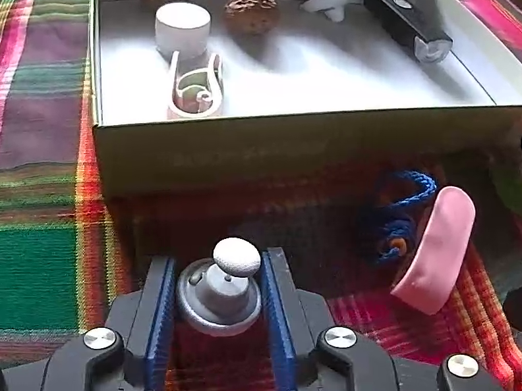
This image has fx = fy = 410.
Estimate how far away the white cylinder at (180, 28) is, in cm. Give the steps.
Real size ≈ 2.6 cm
Endpoints: (154, 26), (209, 32)
Size in pixels = √((209 − 154)² + (32 − 26)²) = 55 px
Distance = focal length × real size ÷ size in pixels = 410 × 2.6 ÷ 55 = 19.4 cm
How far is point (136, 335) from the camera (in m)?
0.08
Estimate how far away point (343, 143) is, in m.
0.15
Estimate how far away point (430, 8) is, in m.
0.26
